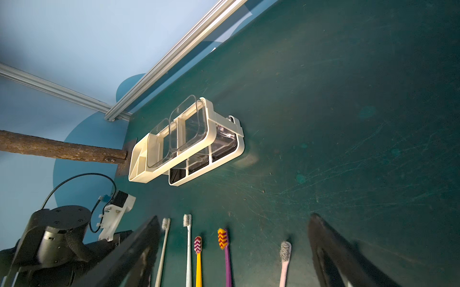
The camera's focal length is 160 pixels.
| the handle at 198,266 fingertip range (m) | 0.27 |
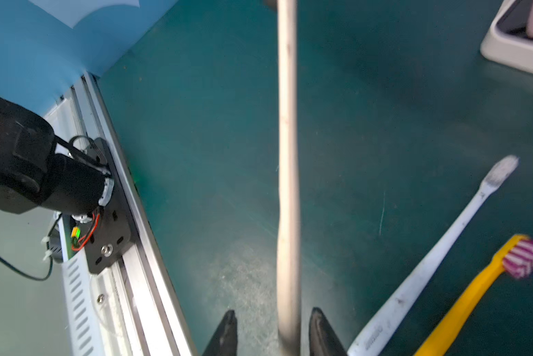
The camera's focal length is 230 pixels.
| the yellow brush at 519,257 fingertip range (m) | 0.17 |
